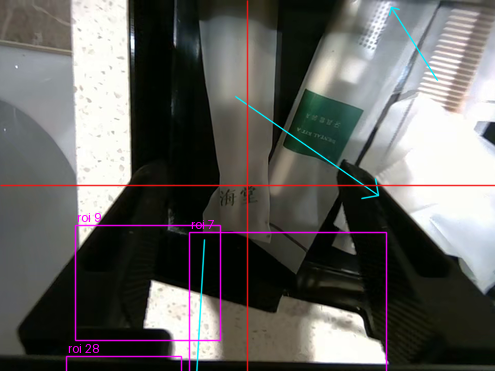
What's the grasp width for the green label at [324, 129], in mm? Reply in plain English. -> 27 millimeters or so.
